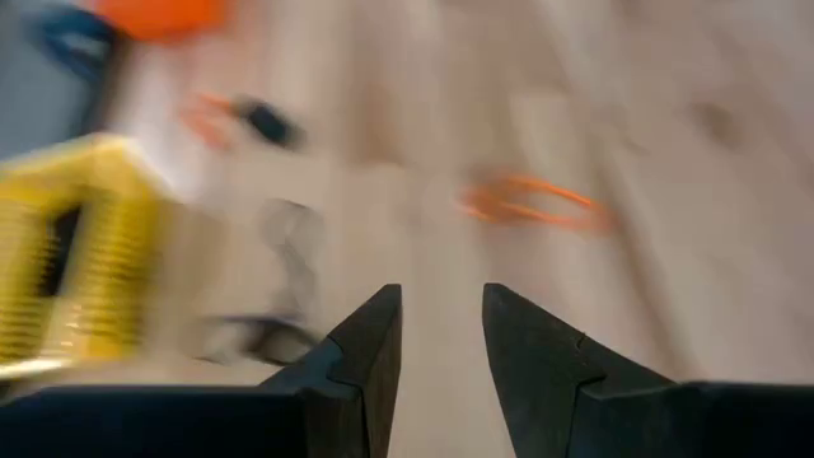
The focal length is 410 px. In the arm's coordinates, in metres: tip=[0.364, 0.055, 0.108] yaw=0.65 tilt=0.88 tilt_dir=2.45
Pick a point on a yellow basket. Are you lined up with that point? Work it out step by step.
Yellow basket: pixel (83, 208)
Going straight down, the gripper lands at: (493, 375)
Error right in the picture ≈ -0.275 m
Error up in the picture ≈ 0.121 m
Picture right, in the arm's axes = (cos(yaw), sin(yaw)) = (cos(0.65), sin(0.65)) = (0.796, 0.605)
Picture up, in the arm's axes = (-sin(yaw), cos(yaw)) = (-0.605, 0.796)
Move = error right × picture right + error up × picture up = -0.275 × (0.796, 0.605) + 0.121 × (-0.605, 0.796) = (-0.292, -0.070) m
New position = tip + move = (0.364, 0.055) + (-0.292, -0.070) = (0.072, -0.015) m
Length of the move = √((-0.292)² + (-0.070)²) = 0.300 m
Lined up (within 0.02 m)? 0.300 ≥ 0.02, so no
